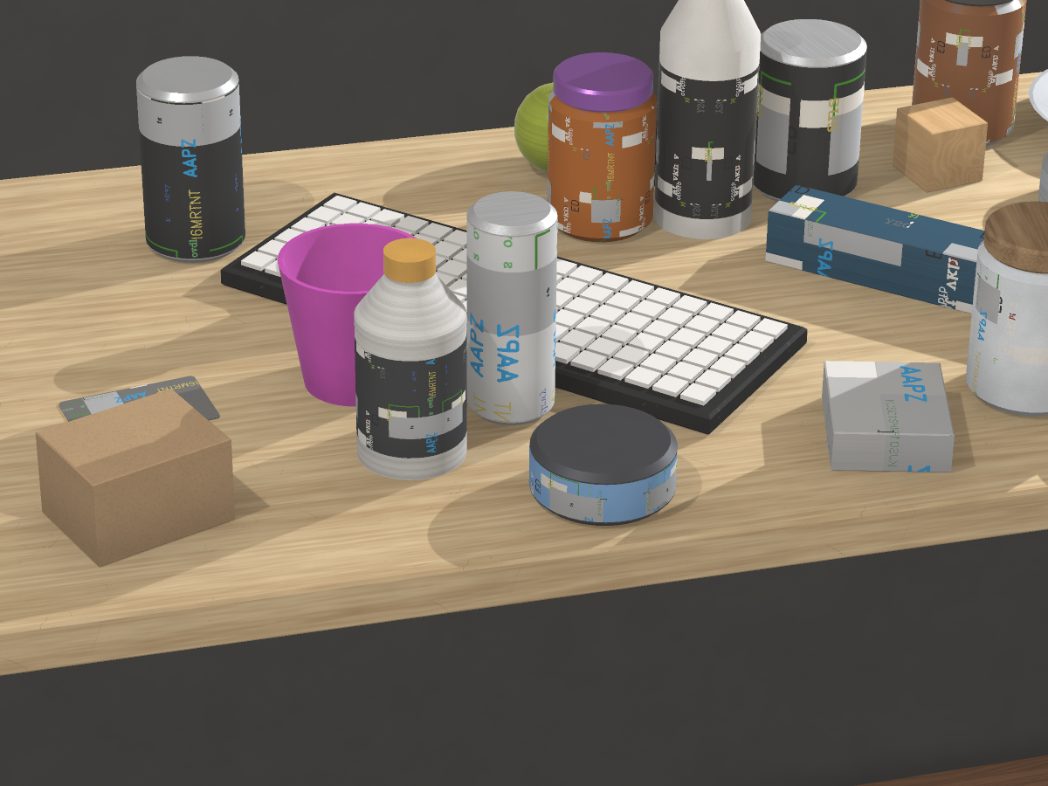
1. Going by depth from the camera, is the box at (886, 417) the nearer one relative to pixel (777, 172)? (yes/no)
yes
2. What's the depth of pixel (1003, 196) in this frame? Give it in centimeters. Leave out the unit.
208
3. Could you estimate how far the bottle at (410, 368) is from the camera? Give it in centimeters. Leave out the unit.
172
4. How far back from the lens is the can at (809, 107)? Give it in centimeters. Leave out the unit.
202
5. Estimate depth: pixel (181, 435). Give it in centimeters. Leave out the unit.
169
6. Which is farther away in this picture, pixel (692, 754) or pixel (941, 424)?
pixel (692, 754)
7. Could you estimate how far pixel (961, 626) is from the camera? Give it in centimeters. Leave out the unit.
274
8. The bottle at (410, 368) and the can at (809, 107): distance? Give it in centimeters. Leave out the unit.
44
